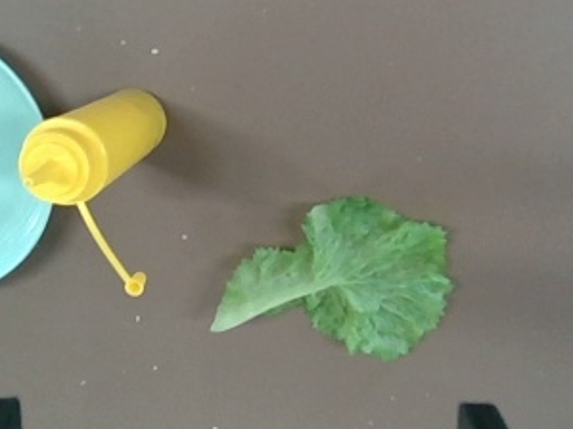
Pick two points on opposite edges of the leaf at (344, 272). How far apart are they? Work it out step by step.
Physical size ≈ 14.8 cm
Opposite edges: (247, 256), (451, 291)
Apparent size = sqrt((451 - 247)^2 + (291 - 256)^2) = 207 px
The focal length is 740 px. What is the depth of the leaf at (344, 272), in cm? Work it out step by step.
Distance from the camera = focal length * physical size / apparent size = 740 * 14.8 / 207 = 52.9 cm
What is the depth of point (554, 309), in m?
0.536
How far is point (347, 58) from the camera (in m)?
0.507
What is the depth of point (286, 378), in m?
0.563
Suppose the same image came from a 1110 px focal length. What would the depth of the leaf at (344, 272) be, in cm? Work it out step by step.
Distance from the camera = focal length * physical size / apparent size = 1110 * 14.8 / 207 = 79.4 cm
